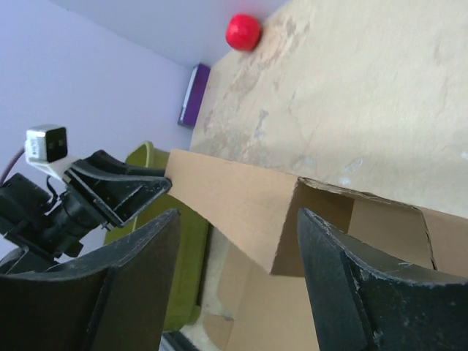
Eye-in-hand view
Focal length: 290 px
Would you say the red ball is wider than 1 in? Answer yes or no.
yes

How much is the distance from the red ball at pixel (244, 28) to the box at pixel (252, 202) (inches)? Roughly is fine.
~21 in

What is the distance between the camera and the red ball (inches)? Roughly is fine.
~24 in

